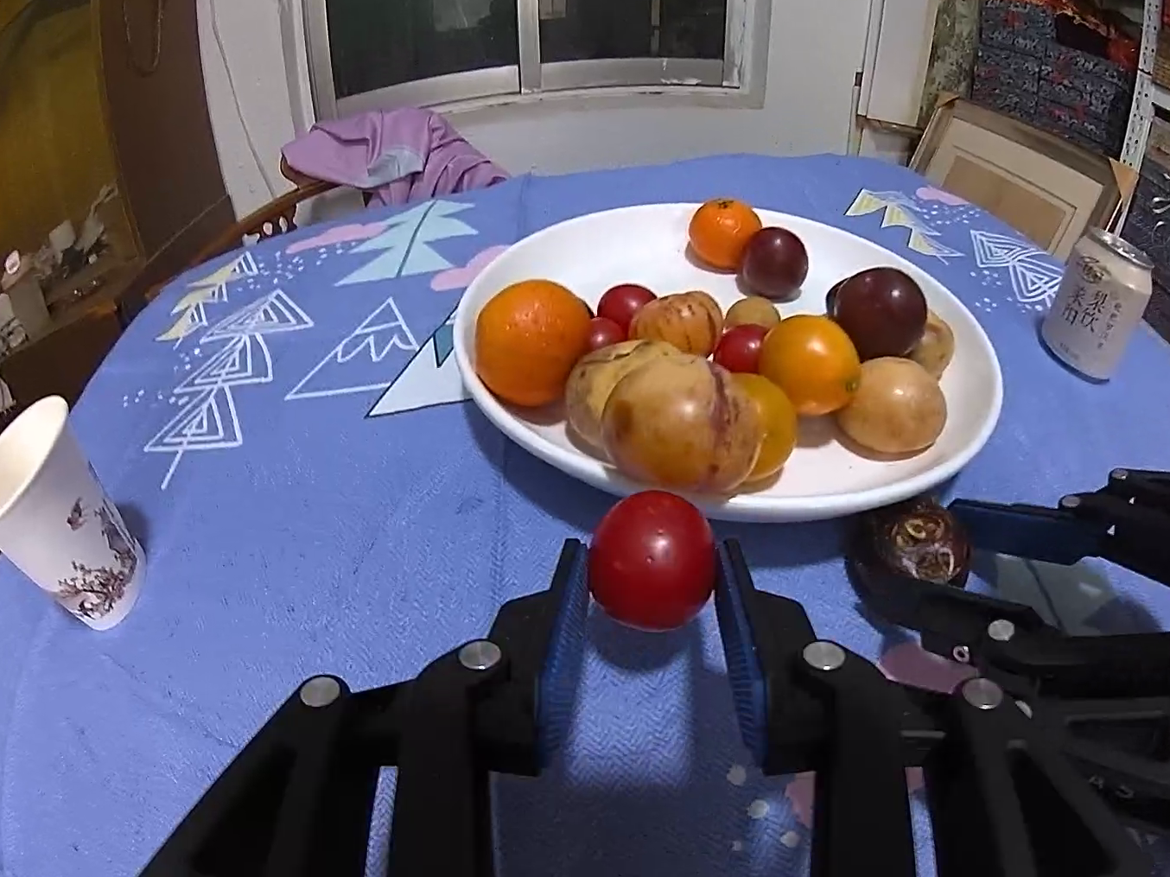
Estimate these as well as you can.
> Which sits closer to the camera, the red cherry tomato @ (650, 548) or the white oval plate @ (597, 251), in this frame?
That's the red cherry tomato.
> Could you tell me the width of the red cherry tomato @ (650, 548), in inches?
About 1.1 inches across.
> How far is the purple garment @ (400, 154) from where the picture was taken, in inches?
Depth: 31.5 inches.
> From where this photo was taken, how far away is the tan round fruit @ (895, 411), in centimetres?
Around 18.4 centimetres.
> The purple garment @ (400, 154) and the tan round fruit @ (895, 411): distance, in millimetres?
My estimate is 955 millimetres.
